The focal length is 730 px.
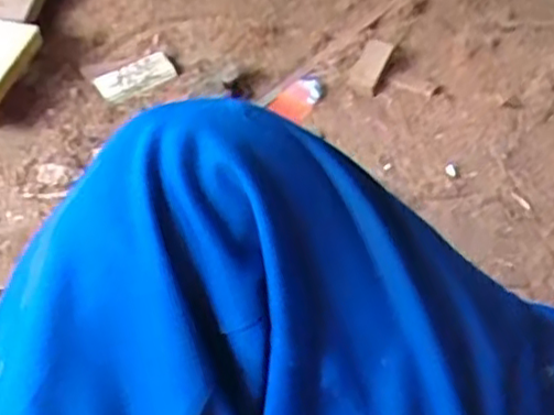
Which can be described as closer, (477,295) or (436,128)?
(477,295)

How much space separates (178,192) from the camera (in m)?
0.297

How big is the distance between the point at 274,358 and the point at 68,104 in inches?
38.31

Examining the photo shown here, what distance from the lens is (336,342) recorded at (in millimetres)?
317

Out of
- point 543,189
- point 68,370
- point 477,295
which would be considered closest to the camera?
point 68,370

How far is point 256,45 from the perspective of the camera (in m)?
1.295

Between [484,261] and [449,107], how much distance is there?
39.3 centimetres

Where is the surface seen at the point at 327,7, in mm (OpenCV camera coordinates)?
(98, -389, 1411)

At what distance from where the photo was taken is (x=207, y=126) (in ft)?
1.000

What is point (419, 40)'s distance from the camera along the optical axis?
55.53 inches

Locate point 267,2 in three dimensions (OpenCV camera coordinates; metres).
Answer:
(-0.019, -0.386, 1.372)

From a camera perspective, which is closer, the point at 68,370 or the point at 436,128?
the point at 68,370

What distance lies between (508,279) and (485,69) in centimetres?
57.4

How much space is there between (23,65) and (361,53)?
585mm

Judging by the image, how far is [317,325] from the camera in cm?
31.4

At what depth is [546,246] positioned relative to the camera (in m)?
1.016

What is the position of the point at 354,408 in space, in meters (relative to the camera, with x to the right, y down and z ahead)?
(0.034, 0.089, 0.323)

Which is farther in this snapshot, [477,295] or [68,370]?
[477,295]

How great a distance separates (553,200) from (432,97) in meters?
0.290

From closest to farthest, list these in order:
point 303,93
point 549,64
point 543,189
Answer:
point 543,189, point 303,93, point 549,64

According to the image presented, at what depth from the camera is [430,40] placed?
1.418m

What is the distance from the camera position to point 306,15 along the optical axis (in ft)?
4.570

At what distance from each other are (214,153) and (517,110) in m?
1.111
